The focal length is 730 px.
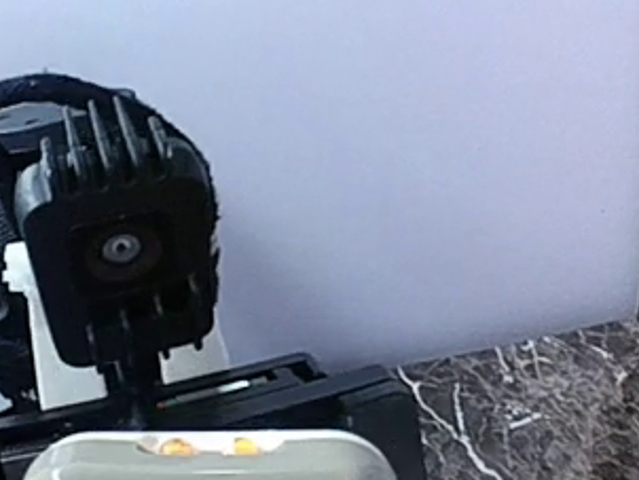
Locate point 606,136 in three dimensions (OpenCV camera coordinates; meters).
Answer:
(0.341, -0.117, 0.809)

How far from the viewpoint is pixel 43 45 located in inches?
25.26

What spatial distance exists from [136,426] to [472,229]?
0.69 m

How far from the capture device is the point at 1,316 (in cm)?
26.4

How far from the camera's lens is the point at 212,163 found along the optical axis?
723mm

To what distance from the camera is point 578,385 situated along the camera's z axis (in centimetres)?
75.0

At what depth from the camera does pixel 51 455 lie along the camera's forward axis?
8.3 cm

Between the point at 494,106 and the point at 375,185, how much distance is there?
0.510 ft

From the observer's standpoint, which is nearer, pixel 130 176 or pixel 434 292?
pixel 130 176

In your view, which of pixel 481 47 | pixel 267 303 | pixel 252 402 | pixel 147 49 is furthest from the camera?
pixel 267 303

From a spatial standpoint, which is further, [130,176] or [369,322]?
[369,322]

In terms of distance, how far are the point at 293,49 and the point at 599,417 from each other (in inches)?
19.06

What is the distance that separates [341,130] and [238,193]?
12.5 cm

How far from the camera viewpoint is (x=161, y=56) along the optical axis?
0.67 metres

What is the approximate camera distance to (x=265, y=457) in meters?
0.09

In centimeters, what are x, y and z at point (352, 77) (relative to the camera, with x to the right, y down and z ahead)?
(3.5, -16.3, 71.6)

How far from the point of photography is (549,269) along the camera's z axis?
86.2cm

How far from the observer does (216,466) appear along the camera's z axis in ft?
0.27

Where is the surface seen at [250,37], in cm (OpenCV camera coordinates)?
(-6.4, -19.6, 67.9)

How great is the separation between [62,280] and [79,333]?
17 mm

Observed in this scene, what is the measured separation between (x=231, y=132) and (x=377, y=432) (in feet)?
1.90

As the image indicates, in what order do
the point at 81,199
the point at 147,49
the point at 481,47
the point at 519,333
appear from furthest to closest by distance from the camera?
the point at 519,333
the point at 481,47
the point at 147,49
the point at 81,199
